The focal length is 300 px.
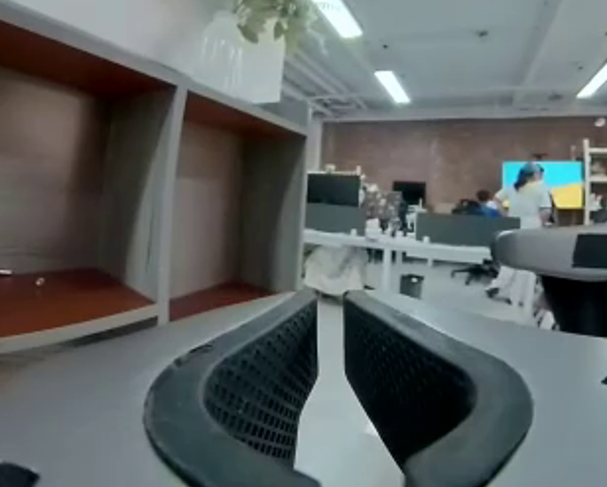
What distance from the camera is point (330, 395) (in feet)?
5.836

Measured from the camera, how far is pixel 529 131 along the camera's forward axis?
388.0 centimetres

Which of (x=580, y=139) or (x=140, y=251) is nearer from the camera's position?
(x=140, y=251)

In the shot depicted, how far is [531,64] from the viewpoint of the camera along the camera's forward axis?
262.5 centimetres

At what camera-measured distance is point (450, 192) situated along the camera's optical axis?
456.2 centimetres

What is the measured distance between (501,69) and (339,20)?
109.12 inches

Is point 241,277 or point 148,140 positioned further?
point 241,277

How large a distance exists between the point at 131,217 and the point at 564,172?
5362 millimetres

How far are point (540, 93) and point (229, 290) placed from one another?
17.218 ft

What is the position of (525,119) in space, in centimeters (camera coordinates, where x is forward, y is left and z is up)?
(387.4, -368.8, 181.6)

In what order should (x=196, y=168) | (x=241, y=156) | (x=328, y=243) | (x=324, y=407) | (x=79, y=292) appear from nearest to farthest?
(x=79, y=292), (x=196, y=168), (x=241, y=156), (x=324, y=407), (x=328, y=243)

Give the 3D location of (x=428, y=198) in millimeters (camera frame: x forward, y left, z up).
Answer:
(4715, -2082, 680)

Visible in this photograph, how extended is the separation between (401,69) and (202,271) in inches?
166.84

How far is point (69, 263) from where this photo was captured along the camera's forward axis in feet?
1.011

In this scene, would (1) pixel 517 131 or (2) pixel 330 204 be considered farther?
(1) pixel 517 131

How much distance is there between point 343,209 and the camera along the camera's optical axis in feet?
9.017

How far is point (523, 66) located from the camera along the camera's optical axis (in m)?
2.842

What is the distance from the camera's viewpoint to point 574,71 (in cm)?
257.9

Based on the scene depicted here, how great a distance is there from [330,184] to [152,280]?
2.661 metres

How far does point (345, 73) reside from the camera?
3882mm

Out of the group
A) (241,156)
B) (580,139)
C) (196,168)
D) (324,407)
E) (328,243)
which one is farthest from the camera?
(580,139)

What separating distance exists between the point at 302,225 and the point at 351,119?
5005 mm

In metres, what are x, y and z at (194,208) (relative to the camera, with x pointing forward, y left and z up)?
(0.454, 0.170, 0.049)
